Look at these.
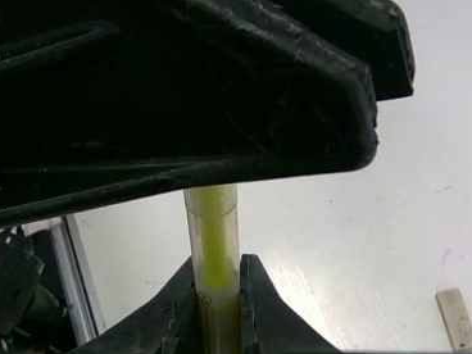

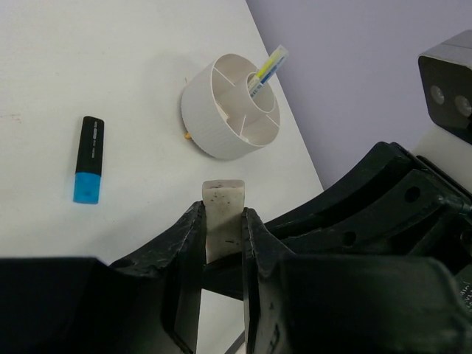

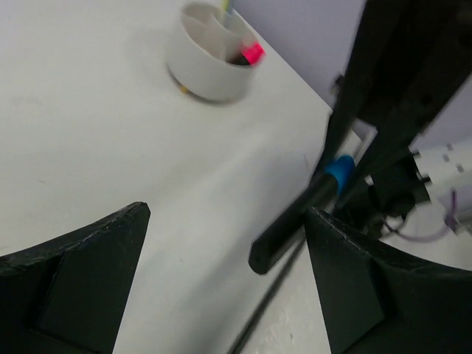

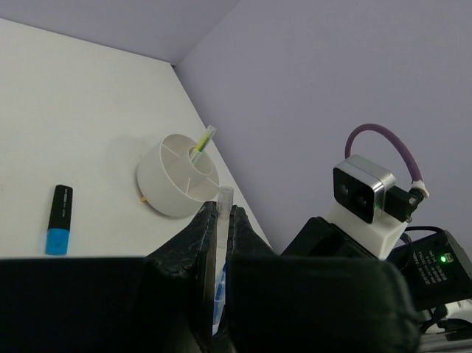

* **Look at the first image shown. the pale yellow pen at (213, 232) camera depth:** 10.6 centimetres.
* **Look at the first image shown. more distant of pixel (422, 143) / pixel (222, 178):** Pixel (422, 143).
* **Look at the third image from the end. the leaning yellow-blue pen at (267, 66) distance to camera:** 40.7 centimetres.
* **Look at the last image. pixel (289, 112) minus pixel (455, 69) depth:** 18.1 centimetres.
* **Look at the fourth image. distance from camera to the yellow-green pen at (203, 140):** 54.1 centimetres.
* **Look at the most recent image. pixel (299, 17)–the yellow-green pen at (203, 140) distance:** 44.0 centimetres.
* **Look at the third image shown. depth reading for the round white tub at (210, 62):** 42.3 centimetres.
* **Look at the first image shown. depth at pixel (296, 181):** 55.0 centimetres.
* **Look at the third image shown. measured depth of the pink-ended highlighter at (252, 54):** 47.0 centimetres.
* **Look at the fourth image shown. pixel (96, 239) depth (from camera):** 43.7 centimetres.
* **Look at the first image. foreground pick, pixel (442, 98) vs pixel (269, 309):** Pixel (269, 309).
